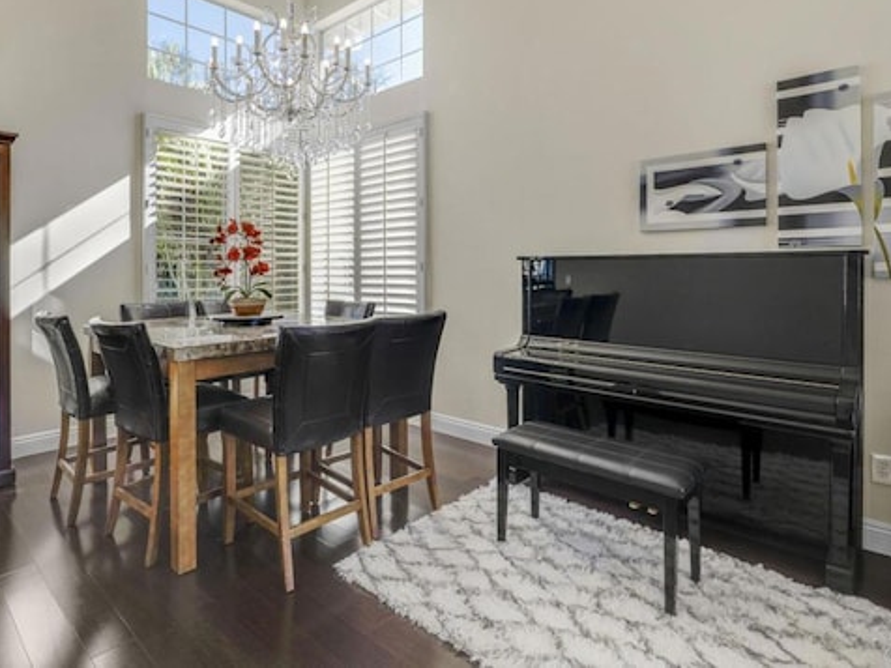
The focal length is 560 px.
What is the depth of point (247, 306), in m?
3.16
